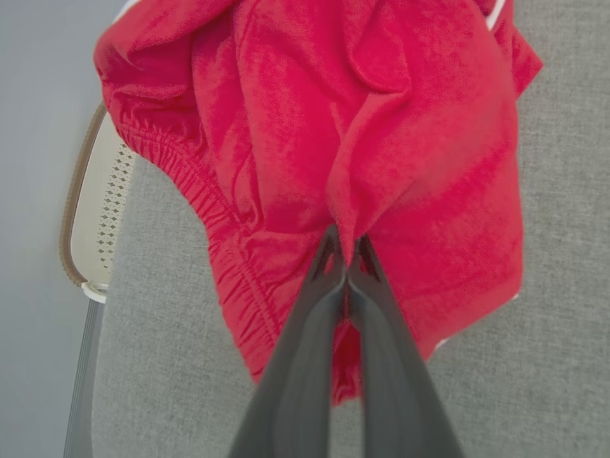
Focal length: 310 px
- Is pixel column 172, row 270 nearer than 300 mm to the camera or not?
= yes
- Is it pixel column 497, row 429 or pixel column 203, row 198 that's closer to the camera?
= pixel column 497, row 429
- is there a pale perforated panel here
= yes
